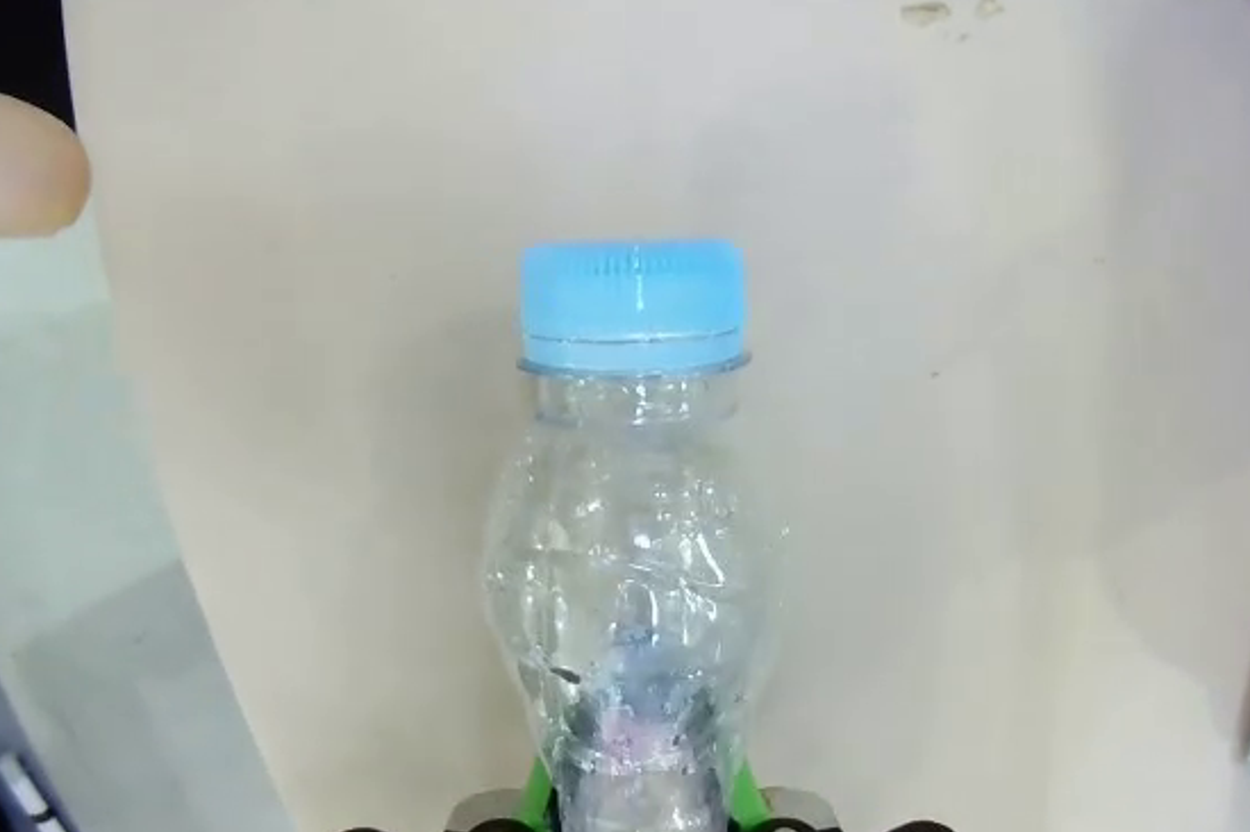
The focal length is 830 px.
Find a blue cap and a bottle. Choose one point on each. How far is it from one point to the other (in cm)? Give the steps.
Blue cap: at (617, 305), depth ≈ 9.9 cm
Bottle: at (626, 576), depth ≈ 10.2 cm
Gap across the image ≈ 3.3 cm
Depth gap = 10.2 - 9.9 = 0.3 cm
Distance = √(gap across the image² + depth gap²) = √(3.3² + 0.3²) = 3.3 cm
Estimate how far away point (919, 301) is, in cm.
14.3
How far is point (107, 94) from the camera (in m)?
0.13
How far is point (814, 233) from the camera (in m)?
0.14
